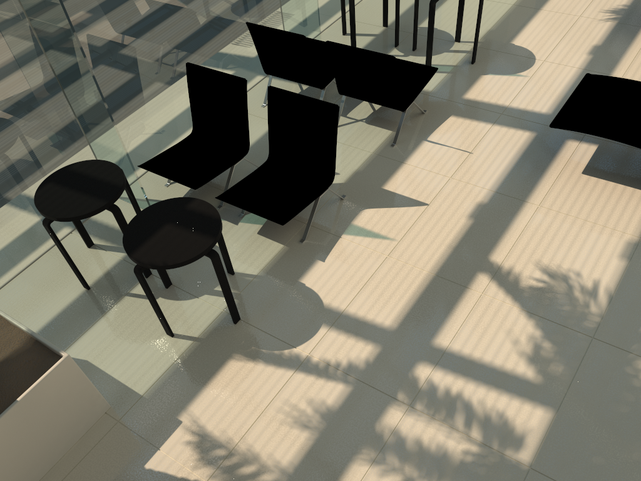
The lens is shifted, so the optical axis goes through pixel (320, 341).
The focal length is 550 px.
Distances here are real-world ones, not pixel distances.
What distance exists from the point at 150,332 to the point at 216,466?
129 centimetres

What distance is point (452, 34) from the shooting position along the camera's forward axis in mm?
6512

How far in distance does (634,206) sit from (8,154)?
5049 millimetres

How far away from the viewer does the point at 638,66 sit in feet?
18.8

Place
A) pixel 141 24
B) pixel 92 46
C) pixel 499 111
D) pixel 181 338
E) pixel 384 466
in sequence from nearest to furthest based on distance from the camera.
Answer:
pixel 384 466, pixel 181 338, pixel 92 46, pixel 141 24, pixel 499 111

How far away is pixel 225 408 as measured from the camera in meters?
3.74

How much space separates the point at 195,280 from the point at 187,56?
94.6 inches

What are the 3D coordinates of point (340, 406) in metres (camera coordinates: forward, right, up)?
(3.67, 0.14, -0.43)

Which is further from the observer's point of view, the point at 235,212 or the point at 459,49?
the point at 459,49

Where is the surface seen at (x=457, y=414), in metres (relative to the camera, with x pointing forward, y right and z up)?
(3.56, 0.89, -0.47)

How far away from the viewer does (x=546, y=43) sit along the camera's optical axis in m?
6.19

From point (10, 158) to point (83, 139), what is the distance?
669 millimetres

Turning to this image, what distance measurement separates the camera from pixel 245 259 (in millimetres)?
4582

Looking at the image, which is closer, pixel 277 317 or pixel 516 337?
pixel 516 337

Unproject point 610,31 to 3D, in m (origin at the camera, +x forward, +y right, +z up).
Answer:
(6.21, 3.30, 3.53)

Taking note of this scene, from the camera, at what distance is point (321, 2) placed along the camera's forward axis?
21.7 ft

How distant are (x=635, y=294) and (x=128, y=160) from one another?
163 inches

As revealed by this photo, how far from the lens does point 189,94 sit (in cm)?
505

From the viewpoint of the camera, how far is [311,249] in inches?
180

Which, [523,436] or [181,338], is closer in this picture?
[523,436]

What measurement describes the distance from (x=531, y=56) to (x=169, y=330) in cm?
504

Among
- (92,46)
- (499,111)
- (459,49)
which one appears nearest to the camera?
(92,46)

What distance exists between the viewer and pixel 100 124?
14.6ft
